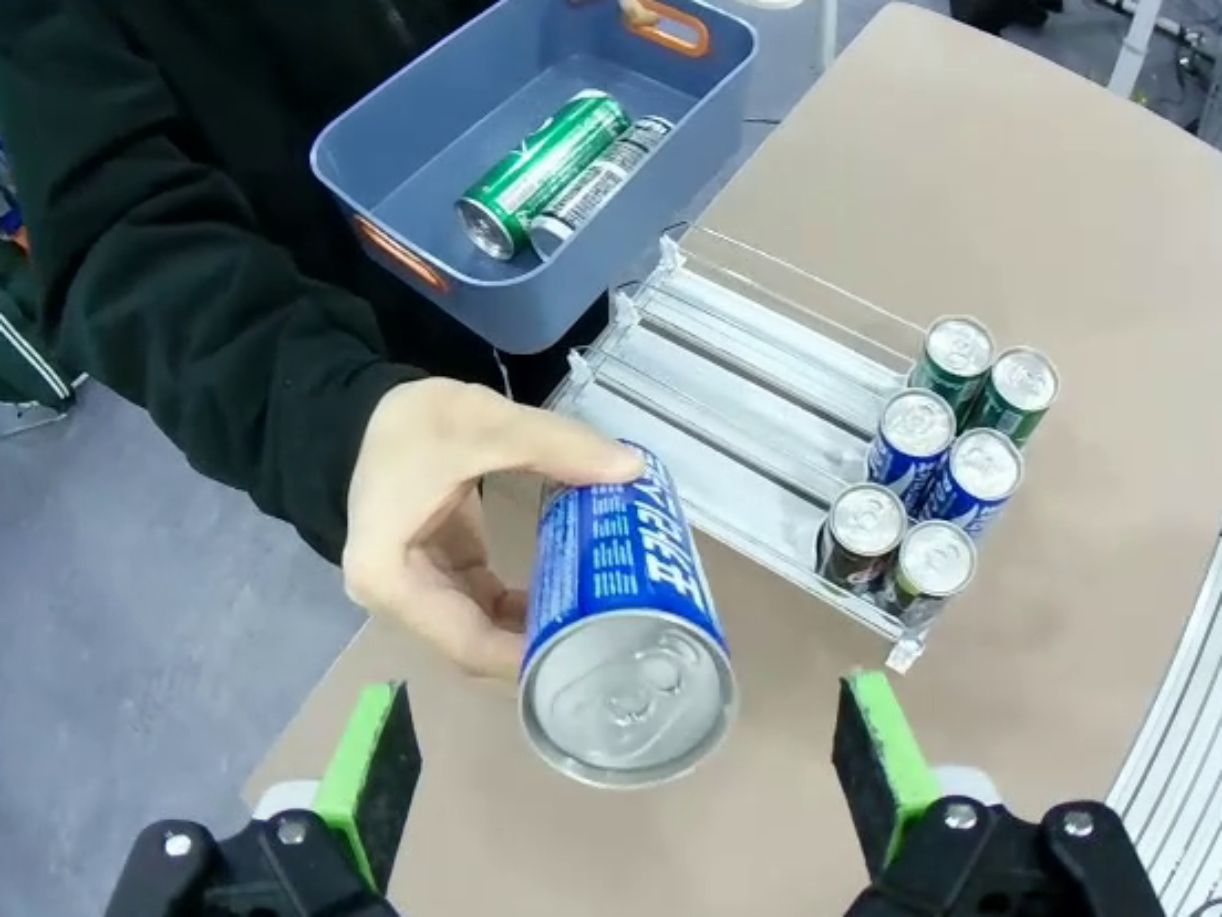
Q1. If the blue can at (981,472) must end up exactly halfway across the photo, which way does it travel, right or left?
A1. Left

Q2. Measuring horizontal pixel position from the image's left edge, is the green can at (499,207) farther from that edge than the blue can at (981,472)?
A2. No

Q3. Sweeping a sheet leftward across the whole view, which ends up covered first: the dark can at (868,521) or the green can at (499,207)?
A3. The dark can

